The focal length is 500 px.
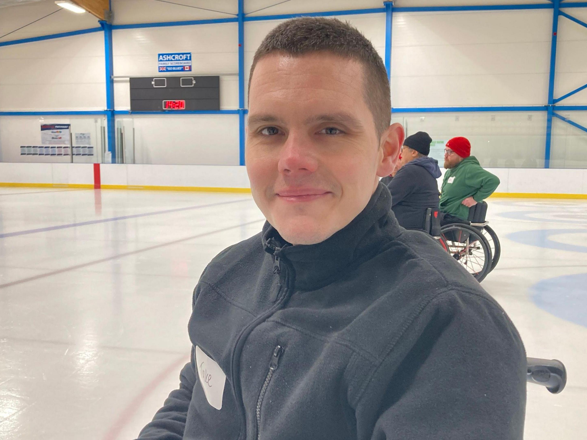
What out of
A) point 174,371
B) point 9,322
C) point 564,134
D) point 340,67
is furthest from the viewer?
point 564,134

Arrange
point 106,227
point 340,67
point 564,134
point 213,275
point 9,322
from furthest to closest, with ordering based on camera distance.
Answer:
point 564,134 > point 106,227 > point 9,322 > point 213,275 > point 340,67

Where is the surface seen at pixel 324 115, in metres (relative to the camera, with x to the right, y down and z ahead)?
(0.05, -0.17, 0.82)

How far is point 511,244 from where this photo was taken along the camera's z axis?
19.9 feet

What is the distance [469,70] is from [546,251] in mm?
9946

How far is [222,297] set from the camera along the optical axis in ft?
3.49

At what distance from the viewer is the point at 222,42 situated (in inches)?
621

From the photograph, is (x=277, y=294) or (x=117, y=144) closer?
(x=277, y=294)

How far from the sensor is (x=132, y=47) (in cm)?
1656

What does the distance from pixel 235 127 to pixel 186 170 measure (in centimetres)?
210

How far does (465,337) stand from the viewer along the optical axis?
2.17 feet

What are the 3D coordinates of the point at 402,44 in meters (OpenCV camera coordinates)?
(3.19, -5.16, 14.56)

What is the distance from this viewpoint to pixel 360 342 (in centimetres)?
73

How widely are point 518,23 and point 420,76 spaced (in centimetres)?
301

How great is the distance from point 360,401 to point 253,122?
1.63 feet

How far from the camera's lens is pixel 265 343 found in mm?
864

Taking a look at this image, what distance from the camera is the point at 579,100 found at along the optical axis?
44.4 feet

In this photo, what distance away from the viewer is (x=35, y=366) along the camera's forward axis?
255 centimetres

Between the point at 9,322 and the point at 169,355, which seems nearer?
the point at 169,355

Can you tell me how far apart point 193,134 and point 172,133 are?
2.30ft

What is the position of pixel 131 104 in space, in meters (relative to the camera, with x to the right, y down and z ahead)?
(-5.21, -3.73, 16.40)

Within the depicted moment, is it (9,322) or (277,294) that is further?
(9,322)

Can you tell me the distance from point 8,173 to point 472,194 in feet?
52.9
